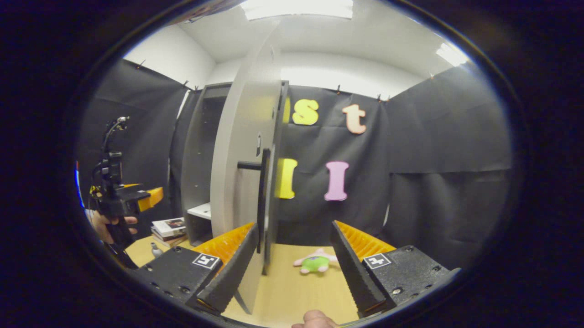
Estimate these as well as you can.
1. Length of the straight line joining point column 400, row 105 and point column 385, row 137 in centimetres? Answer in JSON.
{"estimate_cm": 31.2}
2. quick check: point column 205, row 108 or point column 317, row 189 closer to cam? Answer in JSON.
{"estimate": "point column 205, row 108"}
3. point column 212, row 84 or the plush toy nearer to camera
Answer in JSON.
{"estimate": "point column 212, row 84"}
